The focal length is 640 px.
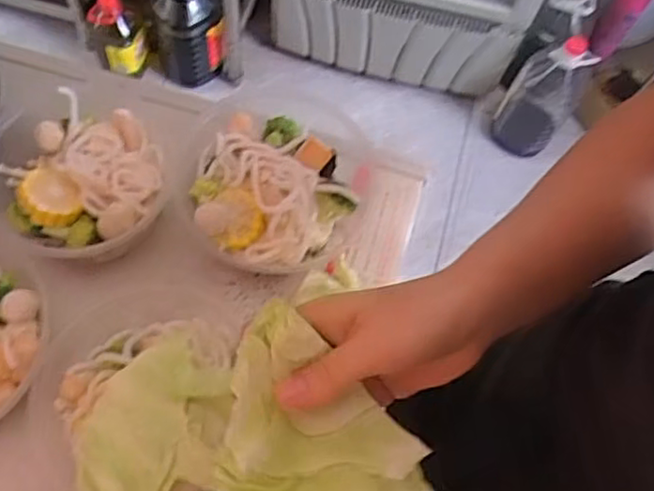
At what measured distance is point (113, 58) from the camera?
1.609 metres

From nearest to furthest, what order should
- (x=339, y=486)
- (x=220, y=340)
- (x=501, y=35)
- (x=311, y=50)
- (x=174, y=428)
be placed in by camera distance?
(x=339, y=486) < (x=174, y=428) < (x=220, y=340) < (x=501, y=35) < (x=311, y=50)

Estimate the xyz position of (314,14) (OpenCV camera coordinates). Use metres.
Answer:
(-0.038, -0.586, 1.624)

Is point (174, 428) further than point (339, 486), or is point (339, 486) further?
point (174, 428)

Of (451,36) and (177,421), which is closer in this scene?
(177,421)

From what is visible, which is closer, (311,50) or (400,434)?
(400,434)

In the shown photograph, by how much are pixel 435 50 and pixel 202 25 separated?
1.905 feet

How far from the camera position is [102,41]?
155.6 centimetres

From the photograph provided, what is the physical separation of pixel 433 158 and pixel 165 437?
138.0cm

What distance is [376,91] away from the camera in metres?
1.758

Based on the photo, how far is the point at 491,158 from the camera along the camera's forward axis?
5.631 feet

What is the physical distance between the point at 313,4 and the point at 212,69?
12.92 inches

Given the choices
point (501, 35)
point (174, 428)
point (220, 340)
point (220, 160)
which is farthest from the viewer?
point (501, 35)

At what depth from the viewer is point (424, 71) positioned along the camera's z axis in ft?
5.520

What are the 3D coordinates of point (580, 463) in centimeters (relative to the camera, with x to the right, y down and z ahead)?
(16.2, 14.2, 43.3)

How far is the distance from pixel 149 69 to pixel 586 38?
1.089 m

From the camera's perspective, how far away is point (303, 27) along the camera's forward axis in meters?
1.674

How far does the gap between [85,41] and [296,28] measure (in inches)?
23.05

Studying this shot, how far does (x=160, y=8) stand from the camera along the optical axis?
1.484 meters

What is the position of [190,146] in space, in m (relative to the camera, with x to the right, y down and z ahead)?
(-0.122, -0.086, 0.549)

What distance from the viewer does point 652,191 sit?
0.396 metres

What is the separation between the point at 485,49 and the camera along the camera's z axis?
1.592 meters

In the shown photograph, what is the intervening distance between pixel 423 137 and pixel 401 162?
1111mm
